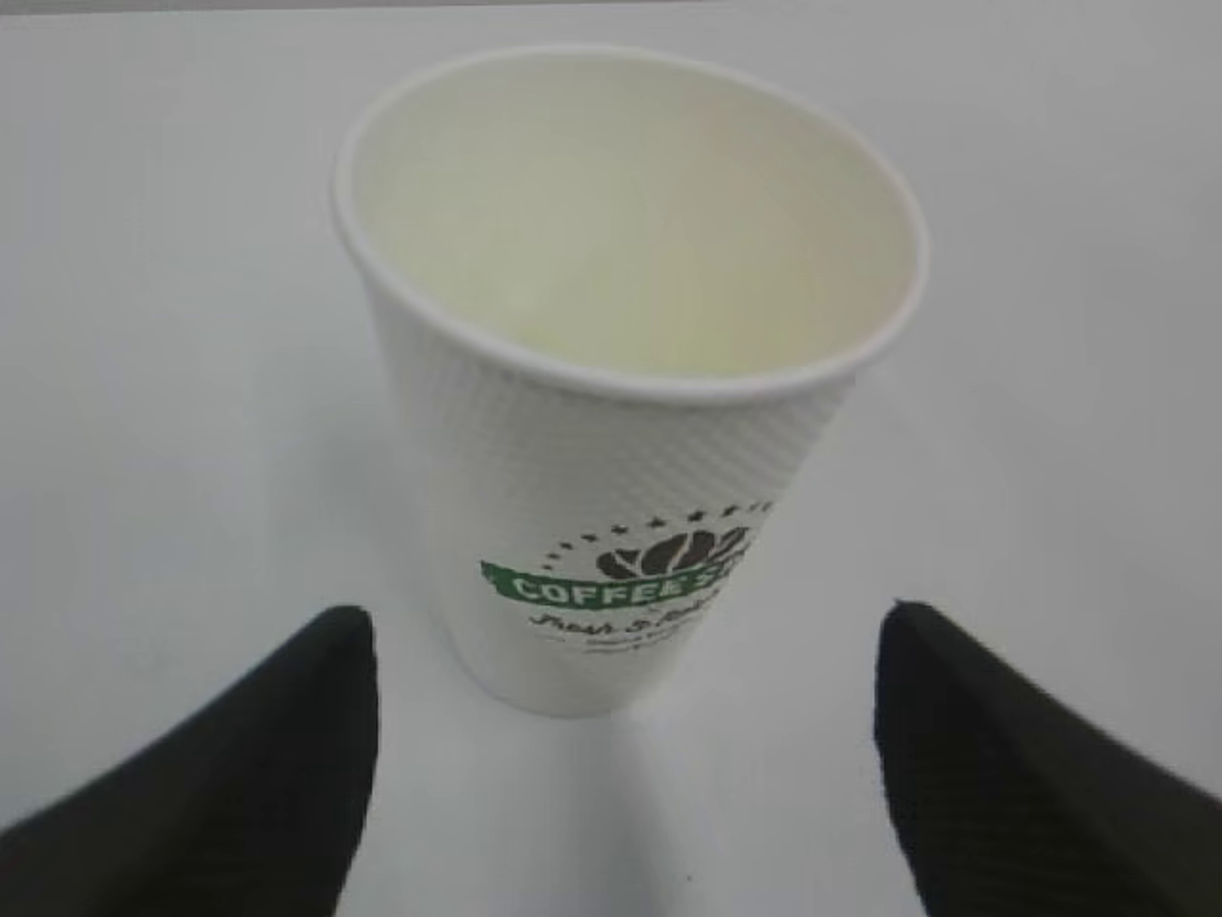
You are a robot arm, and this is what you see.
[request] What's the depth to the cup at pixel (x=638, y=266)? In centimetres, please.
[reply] The camera is 19.5 centimetres from the cup at pixel (x=638, y=266).
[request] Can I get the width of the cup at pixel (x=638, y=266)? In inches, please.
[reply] About 3.2 inches across.
